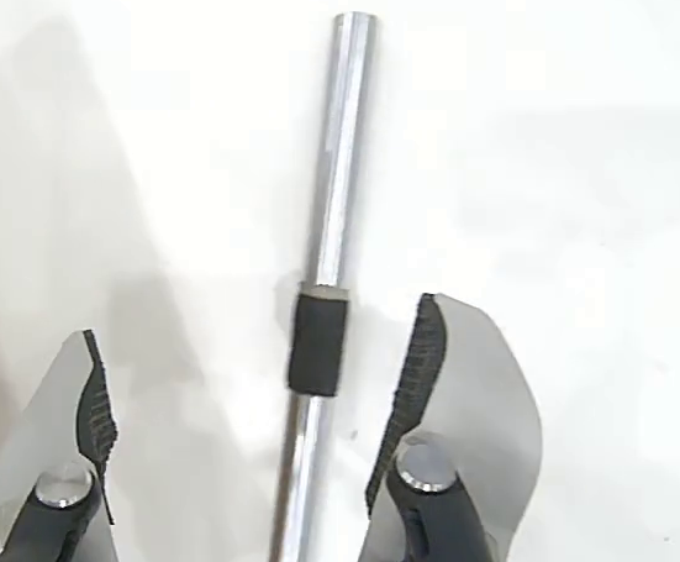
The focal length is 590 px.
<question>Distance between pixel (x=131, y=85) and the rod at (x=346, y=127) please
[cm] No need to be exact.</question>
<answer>9</answer>
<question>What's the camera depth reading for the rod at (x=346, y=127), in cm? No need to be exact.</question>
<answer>19</answer>
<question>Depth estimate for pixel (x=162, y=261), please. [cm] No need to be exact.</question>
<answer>22</answer>
